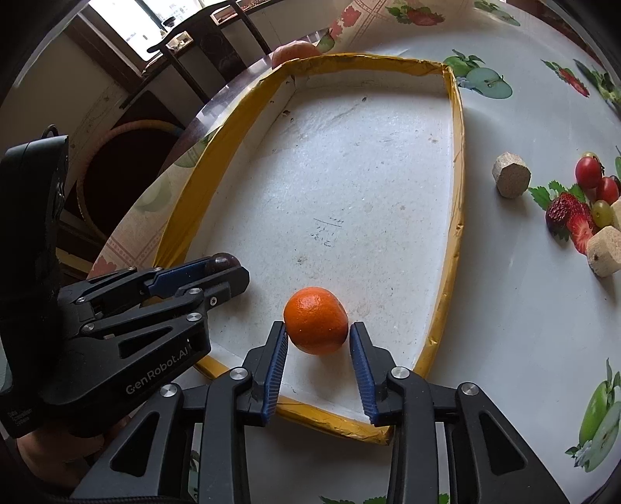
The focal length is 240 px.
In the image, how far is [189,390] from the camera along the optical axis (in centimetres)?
6.8

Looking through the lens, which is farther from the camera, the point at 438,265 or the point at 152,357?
the point at 438,265

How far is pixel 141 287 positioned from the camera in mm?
131

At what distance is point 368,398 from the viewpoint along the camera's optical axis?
70 millimetres

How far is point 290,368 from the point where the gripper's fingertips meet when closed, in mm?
32

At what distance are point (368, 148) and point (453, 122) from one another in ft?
0.256

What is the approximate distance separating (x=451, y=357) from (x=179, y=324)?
0.139m

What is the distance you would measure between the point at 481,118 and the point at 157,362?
291 millimetres

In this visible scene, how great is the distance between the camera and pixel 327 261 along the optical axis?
0.503 feet

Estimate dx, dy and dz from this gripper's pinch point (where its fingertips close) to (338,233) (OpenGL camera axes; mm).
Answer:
(13, 58, -28)

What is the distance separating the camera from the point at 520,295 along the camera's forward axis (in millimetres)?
109

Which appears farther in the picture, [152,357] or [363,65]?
[363,65]

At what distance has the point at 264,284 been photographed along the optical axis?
0.163 metres

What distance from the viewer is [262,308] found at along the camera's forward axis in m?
0.157

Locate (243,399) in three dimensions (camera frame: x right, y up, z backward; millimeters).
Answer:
(-24, -43, -66)

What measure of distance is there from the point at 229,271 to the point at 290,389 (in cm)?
8.2

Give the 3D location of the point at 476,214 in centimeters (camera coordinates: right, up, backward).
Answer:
(10.9, 3.6, -13.4)

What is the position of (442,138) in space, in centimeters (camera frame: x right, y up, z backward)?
(10.3, 10.5, -15.5)

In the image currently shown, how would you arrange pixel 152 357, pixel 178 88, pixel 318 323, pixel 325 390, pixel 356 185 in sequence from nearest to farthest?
pixel 152 357
pixel 318 323
pixel 325 390
pixel 356 185
pixel 178 88

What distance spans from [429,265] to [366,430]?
9.7 cm

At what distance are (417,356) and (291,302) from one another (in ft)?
0.244

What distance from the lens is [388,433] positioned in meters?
0.083

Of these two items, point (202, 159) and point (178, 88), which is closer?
point (202, 159)

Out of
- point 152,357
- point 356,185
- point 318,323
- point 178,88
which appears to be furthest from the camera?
point 178,88

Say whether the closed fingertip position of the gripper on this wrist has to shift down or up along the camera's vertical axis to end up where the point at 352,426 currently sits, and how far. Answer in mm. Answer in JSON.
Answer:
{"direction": "down", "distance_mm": 37}

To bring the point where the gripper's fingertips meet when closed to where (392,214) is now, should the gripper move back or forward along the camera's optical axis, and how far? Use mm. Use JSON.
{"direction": "forward", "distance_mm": 20}

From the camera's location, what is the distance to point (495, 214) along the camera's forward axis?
5.09 inches
